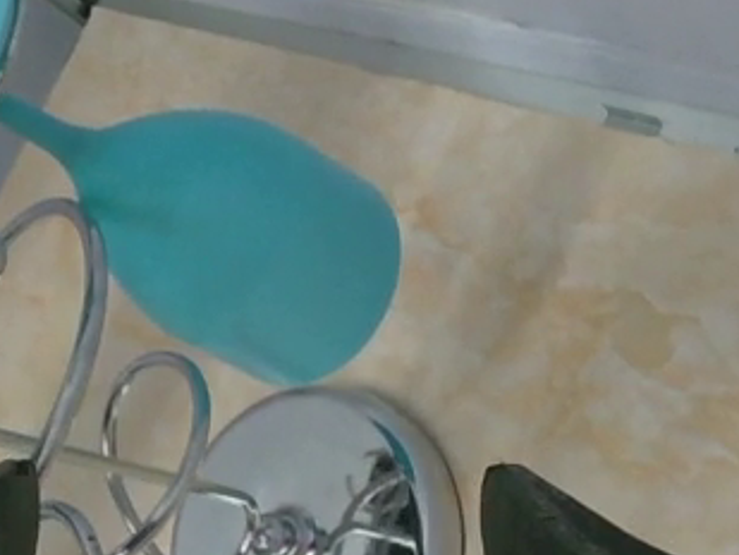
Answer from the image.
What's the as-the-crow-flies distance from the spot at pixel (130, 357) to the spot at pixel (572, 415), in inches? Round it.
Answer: approx. 10 inches
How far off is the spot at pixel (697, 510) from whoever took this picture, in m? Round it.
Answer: approx. 0.35 metres
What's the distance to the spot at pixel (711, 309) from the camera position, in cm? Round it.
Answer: approx. 37 centimetres
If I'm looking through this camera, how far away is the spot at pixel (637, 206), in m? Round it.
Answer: approx. 0.40 metres
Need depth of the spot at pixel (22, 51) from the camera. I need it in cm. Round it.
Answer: approx. 69 centimetres
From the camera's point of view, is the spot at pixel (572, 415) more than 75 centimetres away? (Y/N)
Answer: N
